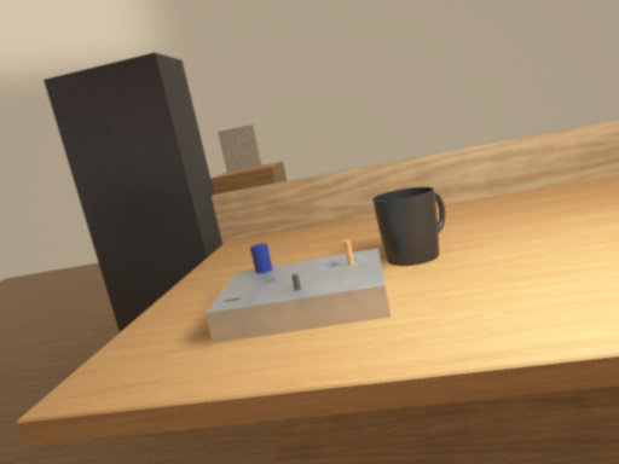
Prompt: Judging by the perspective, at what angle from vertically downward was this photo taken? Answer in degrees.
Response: 78

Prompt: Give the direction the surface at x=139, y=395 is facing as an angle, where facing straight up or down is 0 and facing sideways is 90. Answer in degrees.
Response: 0

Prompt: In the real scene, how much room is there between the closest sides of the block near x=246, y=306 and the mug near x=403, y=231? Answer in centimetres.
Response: 3.2

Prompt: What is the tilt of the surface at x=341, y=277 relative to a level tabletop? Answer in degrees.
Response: 0

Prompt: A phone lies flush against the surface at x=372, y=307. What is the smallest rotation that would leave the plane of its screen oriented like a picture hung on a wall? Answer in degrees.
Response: 0

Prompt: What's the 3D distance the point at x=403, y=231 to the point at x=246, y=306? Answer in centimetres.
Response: 26.2

